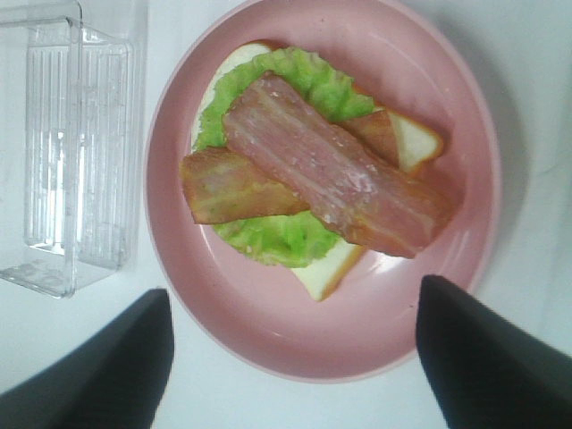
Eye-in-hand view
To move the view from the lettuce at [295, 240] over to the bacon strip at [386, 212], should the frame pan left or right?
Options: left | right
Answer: right
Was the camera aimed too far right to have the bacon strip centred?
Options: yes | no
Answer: no
